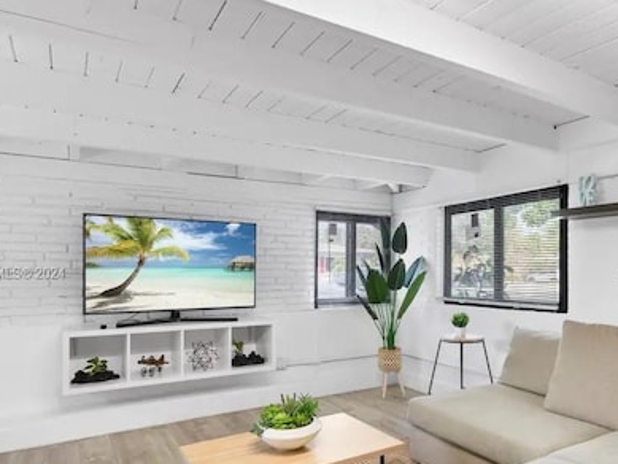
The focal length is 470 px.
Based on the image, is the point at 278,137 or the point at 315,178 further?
the point at 315,178

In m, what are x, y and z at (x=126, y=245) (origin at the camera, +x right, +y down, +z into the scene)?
(-1.48, 0.13, 4.09)

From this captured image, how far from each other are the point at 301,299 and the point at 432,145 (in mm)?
2127

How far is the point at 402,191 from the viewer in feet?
17.3

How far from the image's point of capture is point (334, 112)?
3.27m

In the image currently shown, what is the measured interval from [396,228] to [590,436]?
3.42 meters

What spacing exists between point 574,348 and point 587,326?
6.7 inches

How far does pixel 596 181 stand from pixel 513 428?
6.17ft

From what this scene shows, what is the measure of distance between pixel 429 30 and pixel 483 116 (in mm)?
1295

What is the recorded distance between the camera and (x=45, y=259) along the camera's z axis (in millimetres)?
4025

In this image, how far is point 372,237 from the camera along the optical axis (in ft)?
17.9

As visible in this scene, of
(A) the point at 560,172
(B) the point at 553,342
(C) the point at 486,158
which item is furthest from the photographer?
(C) the point at 486,158

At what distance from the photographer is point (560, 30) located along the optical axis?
6.88ft

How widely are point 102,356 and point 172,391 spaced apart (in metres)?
0.66

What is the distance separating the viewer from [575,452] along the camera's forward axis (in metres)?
1.93

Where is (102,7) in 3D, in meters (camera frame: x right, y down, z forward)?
(-0.81, -0.89, 2.09)

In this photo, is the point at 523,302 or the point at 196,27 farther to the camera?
the point at 523,302

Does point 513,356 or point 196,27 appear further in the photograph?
point 513,356

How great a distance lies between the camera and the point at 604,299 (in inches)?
118

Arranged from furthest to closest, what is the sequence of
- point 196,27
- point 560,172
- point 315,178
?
point 315,178, point 560,172, point 196,27

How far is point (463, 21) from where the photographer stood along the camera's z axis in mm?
2062

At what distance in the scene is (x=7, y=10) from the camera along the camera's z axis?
6.46ft

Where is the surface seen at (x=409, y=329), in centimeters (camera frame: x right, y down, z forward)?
(113, 110, 504)
